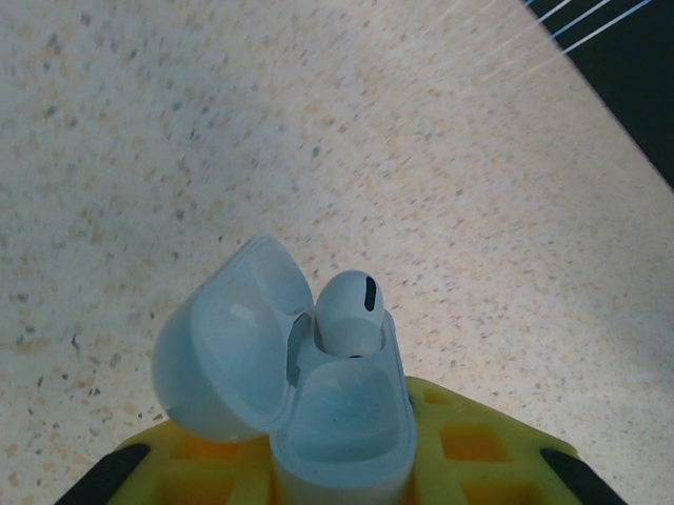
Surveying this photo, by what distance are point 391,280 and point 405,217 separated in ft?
0.117

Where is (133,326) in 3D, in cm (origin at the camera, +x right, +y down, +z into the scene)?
(-6.8, 2.5, 13.7)

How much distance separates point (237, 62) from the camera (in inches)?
6.99

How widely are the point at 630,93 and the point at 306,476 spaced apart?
437 mm

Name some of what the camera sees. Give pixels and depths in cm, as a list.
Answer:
- open charging case (337, 422): 6.3 cm

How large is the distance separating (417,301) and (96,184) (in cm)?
14.8

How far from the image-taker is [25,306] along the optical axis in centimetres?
12.3

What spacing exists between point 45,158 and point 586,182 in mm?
354

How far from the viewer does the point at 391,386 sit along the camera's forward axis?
0.069 metres

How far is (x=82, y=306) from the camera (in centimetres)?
13.0

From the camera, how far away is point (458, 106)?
10.06 inches

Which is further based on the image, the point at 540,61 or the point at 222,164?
the point at 540,61

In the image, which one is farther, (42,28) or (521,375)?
(521,375)

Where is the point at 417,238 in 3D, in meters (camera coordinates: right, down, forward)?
(0.042, -0.007, 0.215)

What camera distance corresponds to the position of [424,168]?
0.748ft

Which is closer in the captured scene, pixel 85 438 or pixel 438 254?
pixel 85 438

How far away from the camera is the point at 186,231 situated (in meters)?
0.152

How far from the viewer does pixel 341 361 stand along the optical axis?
0.074 m
